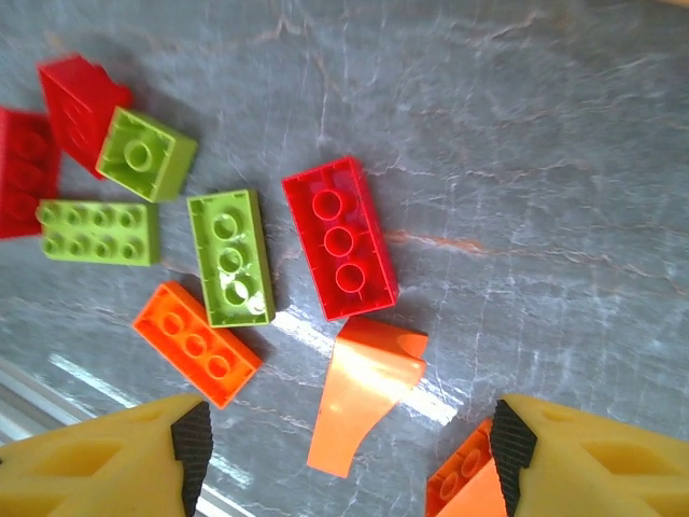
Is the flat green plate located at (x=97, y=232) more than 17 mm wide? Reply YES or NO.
YES.
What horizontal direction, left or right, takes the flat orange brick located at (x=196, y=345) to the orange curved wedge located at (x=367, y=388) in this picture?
right
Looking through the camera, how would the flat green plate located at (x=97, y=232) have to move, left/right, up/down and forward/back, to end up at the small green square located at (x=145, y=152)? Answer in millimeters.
right by 35, then up by 36, then back by 21
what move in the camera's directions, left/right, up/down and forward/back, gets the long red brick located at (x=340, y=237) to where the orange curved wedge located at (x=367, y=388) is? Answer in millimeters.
right by 11, then down by 63, then back by 7
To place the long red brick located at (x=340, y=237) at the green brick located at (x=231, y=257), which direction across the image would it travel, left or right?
left
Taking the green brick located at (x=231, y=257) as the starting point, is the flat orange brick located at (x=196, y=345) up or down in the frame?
down
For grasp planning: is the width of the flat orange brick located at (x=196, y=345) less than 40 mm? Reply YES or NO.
YES.
